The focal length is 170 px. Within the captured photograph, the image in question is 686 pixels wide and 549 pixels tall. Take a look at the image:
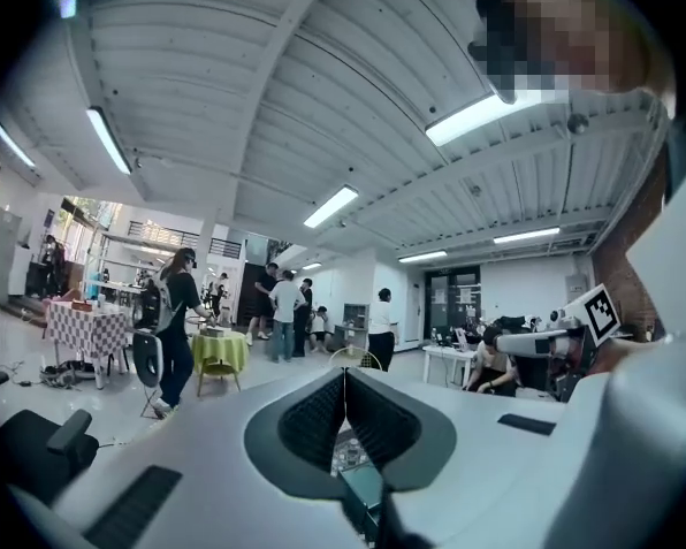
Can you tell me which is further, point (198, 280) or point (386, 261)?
point (386, 261)

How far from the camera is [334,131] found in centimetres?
150.1

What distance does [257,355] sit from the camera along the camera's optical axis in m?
3.037

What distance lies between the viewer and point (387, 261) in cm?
444.7

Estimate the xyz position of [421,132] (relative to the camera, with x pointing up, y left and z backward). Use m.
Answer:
(1.422, -0.774, -1.368)

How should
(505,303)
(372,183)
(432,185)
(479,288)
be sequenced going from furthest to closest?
(479,288) > (505,303) > (372,183) > (432,185)

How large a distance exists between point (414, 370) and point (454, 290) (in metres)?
2.764

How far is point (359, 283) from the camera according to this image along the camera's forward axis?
4444 mm

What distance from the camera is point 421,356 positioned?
3878 millimetres

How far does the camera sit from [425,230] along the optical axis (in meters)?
3.367

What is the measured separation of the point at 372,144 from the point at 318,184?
3.299 feet

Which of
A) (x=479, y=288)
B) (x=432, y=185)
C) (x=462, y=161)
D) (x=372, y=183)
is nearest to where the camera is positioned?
(x=462, y=161)

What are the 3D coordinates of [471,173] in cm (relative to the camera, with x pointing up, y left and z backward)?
(113.1, -139.9, -149.4)

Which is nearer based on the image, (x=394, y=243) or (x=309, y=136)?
(x=309, y=136)

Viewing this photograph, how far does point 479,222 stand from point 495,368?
2606mm

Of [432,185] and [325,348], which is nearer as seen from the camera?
[432,185]

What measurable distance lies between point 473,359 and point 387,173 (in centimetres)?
245.1

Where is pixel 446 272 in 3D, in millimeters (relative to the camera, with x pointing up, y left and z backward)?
(88, -3095, -4748)

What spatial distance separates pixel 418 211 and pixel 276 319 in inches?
125.78

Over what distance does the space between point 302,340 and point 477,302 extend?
458.9cm

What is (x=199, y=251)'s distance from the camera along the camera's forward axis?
272.9 cm

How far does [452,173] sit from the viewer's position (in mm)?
1633

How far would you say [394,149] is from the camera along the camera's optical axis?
1.636m
